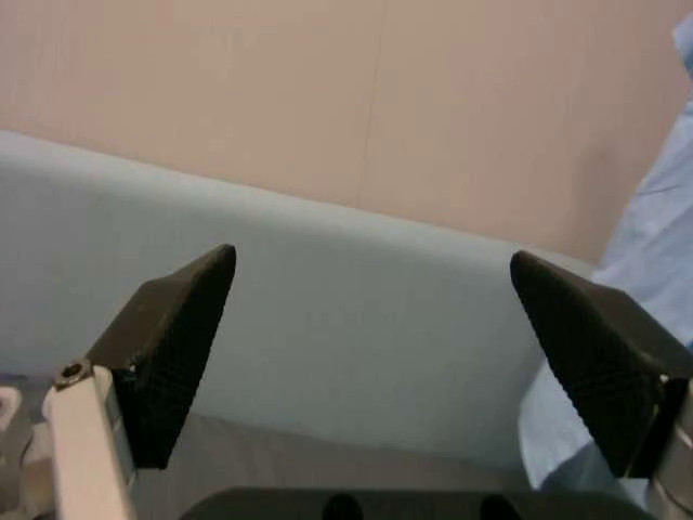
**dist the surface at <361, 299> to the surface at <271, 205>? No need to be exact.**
24 centimeters

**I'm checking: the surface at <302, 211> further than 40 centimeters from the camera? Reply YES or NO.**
YES

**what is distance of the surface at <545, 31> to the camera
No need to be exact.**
70 centimeters

